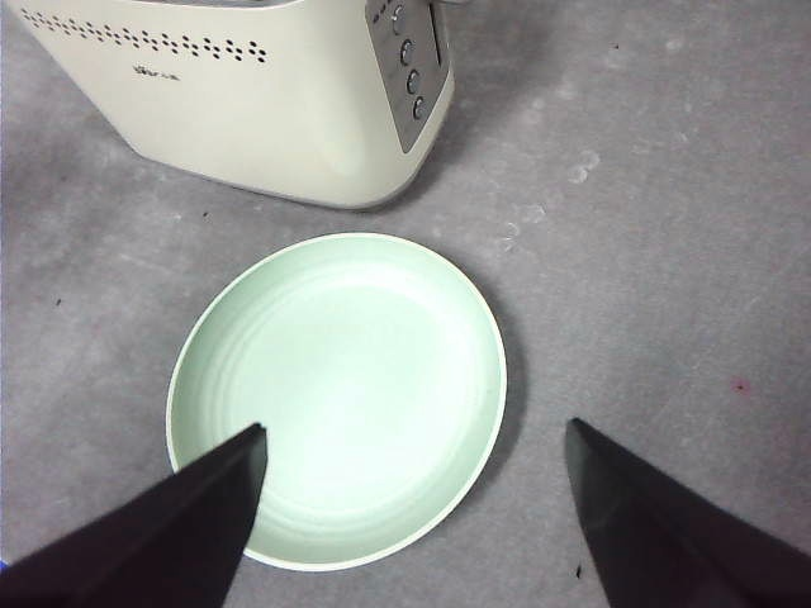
(1) In the left-right direction, how far is the plate at (336, 394) from the fingers? Roughly is fine.
Solution: 5 centimeters to the left, roughly.
(2) What's the along-axis gap between the gripper tips and the plate at (336, 394)? Roughly is fine.
Solution: About 20 centimeters, forward only.
